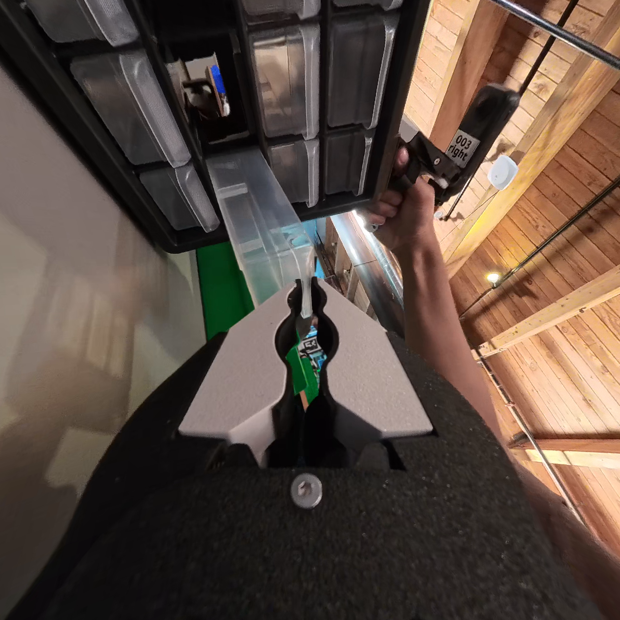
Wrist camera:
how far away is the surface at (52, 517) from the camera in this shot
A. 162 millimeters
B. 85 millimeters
B
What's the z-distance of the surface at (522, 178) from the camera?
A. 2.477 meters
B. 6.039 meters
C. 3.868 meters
A
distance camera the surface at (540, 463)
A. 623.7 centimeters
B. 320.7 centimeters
B
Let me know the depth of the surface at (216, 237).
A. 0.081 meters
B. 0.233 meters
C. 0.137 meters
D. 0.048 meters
B
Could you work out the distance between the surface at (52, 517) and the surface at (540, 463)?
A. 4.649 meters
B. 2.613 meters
A
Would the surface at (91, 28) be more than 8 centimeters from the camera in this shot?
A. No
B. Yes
B
